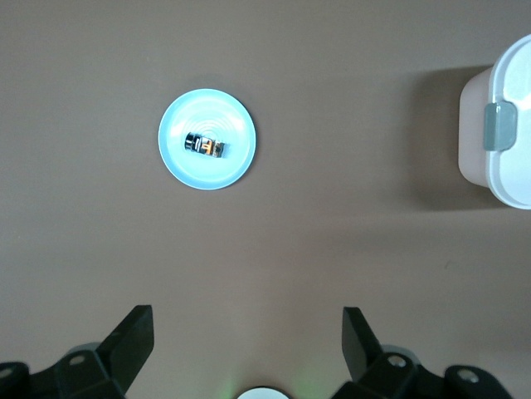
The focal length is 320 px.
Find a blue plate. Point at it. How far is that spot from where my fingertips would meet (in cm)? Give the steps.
Where the fingertips would meet: at (247, 324), depth ≈ 16.4 cm
Blue plate: at (209, 112), depth ≈ 59.9 cm
Forward = object depth − fingertip depth = 59.9 − 16.4 = 43.5 cm
Right of the fingertips ≈ -9.9 cm
Down from the fingertips ≈ -23.1 cm
Total distance = √(forward² + right² + down²) = √(43.5² + (-9.9)² + (-23.1)²) = 50.2 cm
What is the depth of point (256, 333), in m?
0.674
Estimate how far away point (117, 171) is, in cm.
63.6
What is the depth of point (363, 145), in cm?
59.6
